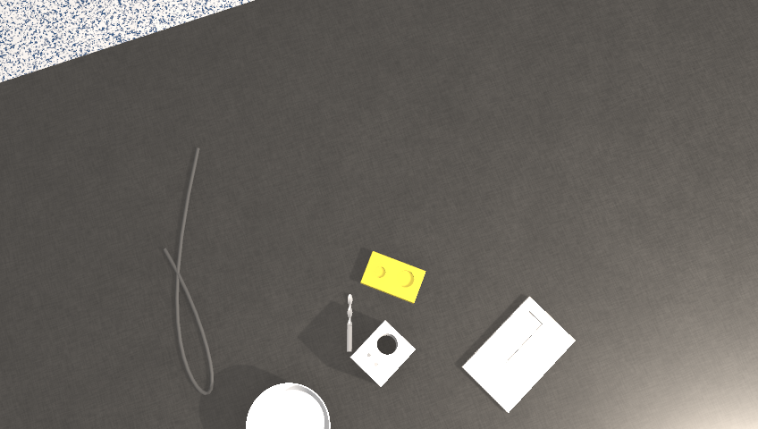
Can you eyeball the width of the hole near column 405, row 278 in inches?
0.9 inches

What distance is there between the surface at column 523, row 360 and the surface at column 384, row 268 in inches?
8.9 inches

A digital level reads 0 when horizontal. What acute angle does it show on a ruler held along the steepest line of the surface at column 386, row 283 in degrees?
0 deg

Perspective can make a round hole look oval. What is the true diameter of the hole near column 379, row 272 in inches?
0.6 inches

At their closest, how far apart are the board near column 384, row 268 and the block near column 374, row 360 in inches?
1.5 inches

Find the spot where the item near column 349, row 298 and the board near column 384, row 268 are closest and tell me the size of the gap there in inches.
0.8 inches

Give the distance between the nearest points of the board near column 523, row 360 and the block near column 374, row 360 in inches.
2.8 inches

